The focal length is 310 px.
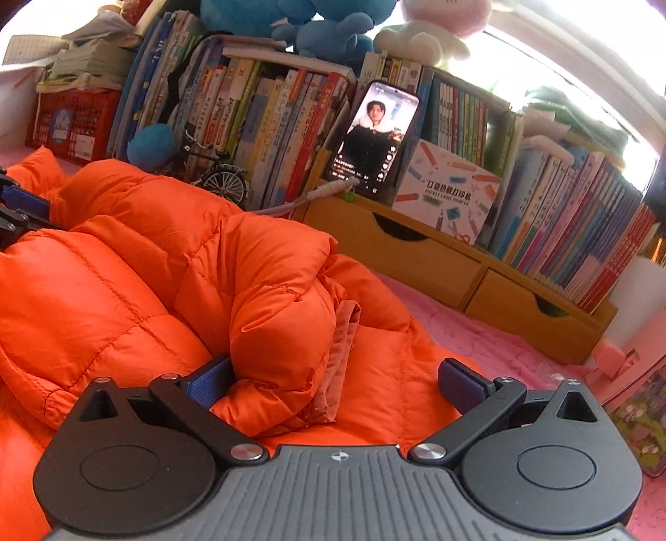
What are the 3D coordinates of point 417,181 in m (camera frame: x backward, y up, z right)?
(-0.342, 0.123, 0.090)

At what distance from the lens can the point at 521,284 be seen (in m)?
0.359

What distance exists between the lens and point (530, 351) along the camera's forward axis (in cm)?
35.6

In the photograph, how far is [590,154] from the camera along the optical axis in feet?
0.991

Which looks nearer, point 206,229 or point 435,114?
point 206,229

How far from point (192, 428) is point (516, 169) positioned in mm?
446

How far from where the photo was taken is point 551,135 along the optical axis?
0.321m

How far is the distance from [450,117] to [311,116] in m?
0.190

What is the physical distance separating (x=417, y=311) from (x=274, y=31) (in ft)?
1.423

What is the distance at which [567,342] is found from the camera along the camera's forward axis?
0.361 metres

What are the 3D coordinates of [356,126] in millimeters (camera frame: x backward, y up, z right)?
(-363, 204, 22)

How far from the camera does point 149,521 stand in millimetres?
32

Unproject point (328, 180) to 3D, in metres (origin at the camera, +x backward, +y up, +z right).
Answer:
(-0.373, 0.131, -0.013)

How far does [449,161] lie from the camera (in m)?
0.328

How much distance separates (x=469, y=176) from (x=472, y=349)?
19.7cm

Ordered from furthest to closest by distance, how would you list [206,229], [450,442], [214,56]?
[214,56], [206,229], [450,442]

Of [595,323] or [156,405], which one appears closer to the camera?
[156,405]

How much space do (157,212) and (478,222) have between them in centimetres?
33.5

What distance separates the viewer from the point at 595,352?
28.7 centimetres

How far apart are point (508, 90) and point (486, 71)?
0.051 meters

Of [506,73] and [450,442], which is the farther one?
[506,73]

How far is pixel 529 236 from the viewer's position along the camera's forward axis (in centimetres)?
35.6

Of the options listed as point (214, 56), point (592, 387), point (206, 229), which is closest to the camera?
point (206, 229)
